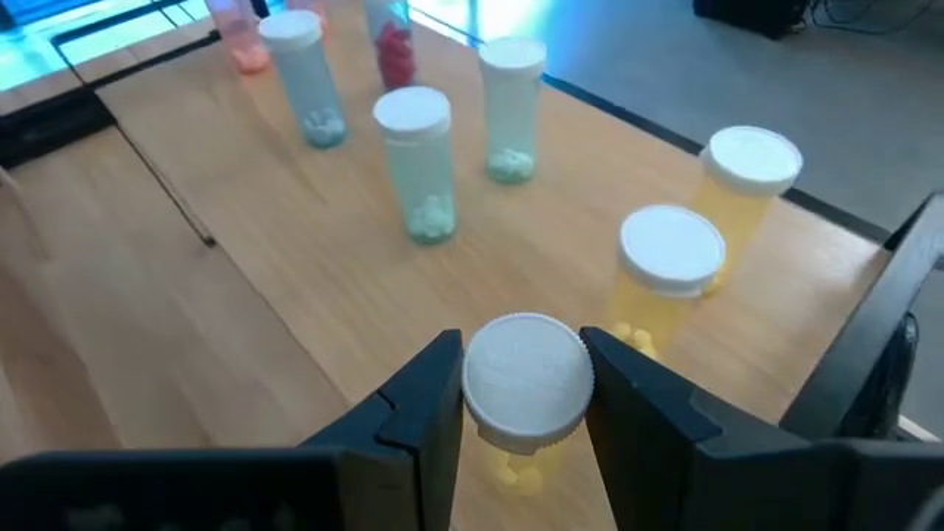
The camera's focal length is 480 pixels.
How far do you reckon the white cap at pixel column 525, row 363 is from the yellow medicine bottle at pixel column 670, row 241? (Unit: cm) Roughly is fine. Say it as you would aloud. six centimetres
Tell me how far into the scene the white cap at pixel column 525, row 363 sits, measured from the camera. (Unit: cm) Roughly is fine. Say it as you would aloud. nine centimetres
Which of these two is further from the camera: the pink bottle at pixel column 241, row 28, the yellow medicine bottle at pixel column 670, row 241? the pink bottle
